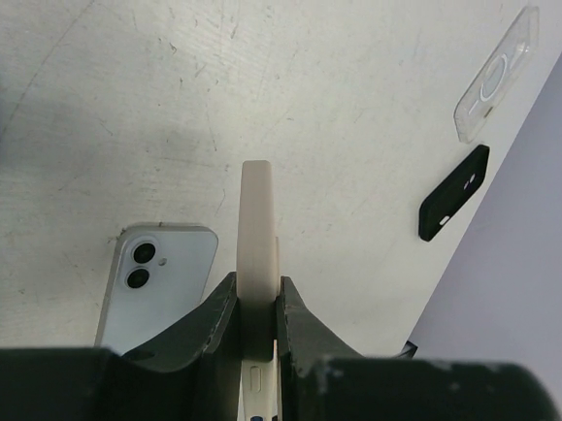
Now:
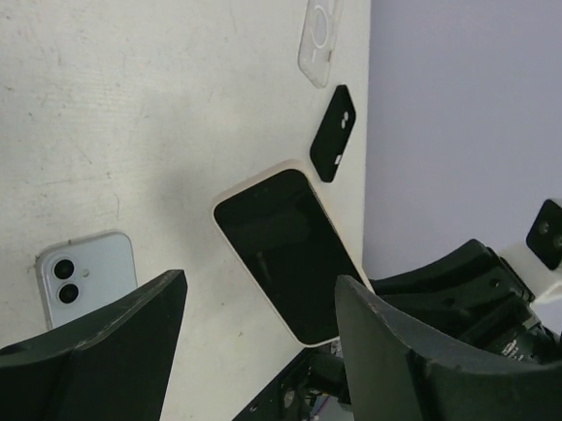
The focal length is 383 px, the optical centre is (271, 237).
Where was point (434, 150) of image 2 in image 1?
[547, 250]
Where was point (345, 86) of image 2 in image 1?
[487, 148]
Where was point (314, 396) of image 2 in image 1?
out of view
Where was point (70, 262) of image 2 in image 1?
[153, 247]
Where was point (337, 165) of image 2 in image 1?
[441, 226]
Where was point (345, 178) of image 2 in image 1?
[441, 240]
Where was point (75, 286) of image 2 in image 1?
[147, 273]
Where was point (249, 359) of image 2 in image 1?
hidden
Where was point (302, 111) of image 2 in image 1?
[435, 160]
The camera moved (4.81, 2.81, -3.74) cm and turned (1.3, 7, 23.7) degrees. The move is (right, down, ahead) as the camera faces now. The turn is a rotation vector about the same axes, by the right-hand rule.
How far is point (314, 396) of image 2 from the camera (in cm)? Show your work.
In image 1: out of view, so can't triangulate
Depth by eye ~ 63.2 cm
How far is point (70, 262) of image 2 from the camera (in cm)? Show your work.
In image 1: (153, 247)
Lens distortion: small
With the camera's turn undone = (153, 247) rotated by (-1.3, -7, -23.7) degrees = (117, 315)
Shift in y = 315 - 262 = 53 px
Pixels from centre = 315 - 237 = 78 px
Depth = (focal length * move down - pixels from centre * move ahead) / shift = (383 * 2.81 - 78 * (-3.74)) / 53 = (1076.23 - (-291.72)) / 53 = 1367.95 / 53 = 25.8 cm
